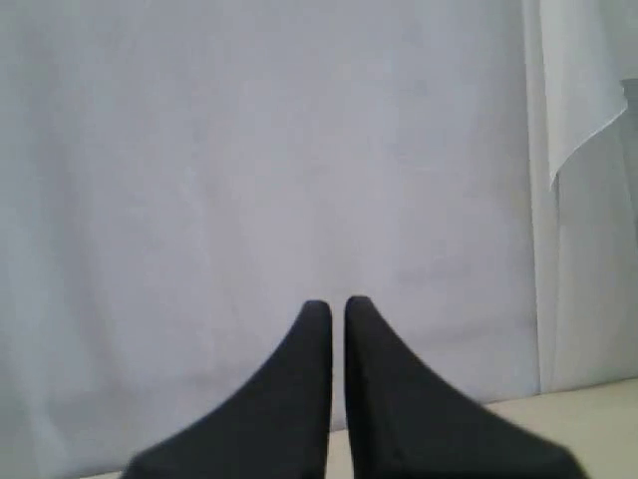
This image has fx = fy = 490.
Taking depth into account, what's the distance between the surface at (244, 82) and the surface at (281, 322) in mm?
Around 346 millimeters.
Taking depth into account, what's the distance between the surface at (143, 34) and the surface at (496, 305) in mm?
Around 632 millimeters.
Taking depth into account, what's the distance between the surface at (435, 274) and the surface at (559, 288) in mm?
Around 185 millimeters.
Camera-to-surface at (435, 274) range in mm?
Around 722 millimeters.
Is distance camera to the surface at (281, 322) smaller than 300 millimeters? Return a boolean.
False
